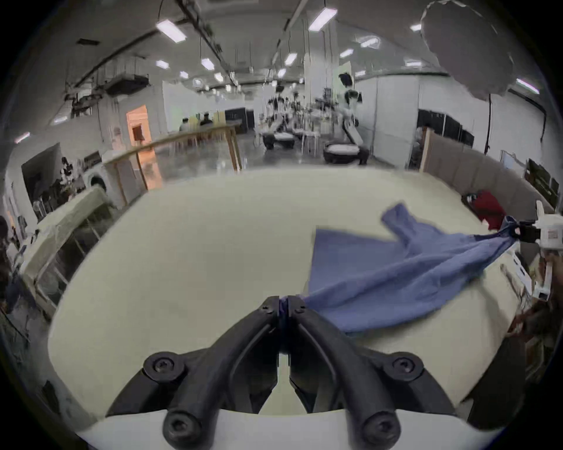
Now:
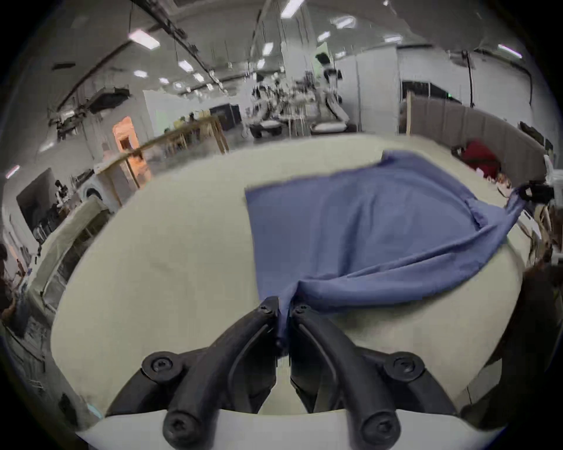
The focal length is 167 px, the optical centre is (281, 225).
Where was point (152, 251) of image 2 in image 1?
[163, 287]
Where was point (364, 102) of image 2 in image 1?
[379, 125]
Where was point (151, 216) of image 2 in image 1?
[159, 237]
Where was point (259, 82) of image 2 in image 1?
[278, 92]
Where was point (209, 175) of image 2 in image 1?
[222, 198]
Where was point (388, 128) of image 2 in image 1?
[400, 156]
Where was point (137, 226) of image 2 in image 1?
[144, 245]
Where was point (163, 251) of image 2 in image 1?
[176, 291]
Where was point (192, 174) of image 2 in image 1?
[203, 191]
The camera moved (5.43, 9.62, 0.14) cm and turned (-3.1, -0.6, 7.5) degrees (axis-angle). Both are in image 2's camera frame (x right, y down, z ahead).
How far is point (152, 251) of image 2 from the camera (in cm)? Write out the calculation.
Match in image 1: (163, 287)
Lens distortion: too large to triangulate
Depth ~ 30.6 cm
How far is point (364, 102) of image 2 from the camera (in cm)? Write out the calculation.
Match in image 1: (379, 125)
Lens distortion: too large to triangulate
Depth ~ 237.8 cm
